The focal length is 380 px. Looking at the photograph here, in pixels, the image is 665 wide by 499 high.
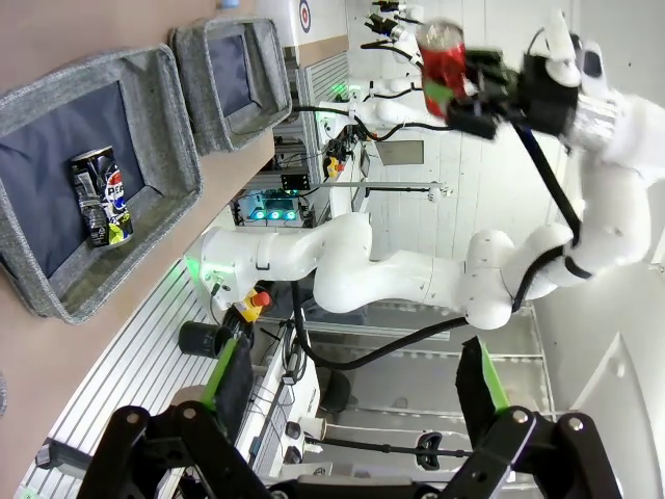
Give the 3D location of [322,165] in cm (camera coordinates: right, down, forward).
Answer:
(-8.0, -46.0, 191.8)

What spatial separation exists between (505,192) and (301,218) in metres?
2.349

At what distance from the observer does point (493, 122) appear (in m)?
0.360

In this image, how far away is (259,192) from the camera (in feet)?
8.662

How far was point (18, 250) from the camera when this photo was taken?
0.755ft

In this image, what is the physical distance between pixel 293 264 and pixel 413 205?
3.285m

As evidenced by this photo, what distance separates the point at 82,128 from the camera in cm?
34.8

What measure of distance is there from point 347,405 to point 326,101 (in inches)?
102.00

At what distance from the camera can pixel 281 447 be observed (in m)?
1.106

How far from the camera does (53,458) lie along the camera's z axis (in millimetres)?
381

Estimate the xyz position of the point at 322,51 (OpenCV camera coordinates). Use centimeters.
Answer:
(-8.6, -111.6, 187.1)

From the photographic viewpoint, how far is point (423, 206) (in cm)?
394.5

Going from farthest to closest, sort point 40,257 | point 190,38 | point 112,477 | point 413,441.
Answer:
point 413,441 → point 190,38 → point 40,257 → point 112,477

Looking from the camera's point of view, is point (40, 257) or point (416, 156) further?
point (416, 156)

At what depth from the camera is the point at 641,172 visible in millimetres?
338

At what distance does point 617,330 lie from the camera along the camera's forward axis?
7.031 feet

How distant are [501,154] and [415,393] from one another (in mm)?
2472

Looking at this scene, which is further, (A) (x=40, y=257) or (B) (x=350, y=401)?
(B) (x=350, y=401)

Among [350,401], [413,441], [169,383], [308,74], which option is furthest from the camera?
[350,401]

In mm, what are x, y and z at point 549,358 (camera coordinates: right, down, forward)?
(2123, 1039, 3303)

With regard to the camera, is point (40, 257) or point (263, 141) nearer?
point (40, 257)

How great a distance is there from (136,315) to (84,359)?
297mm

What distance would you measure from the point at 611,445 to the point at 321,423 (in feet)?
7.175
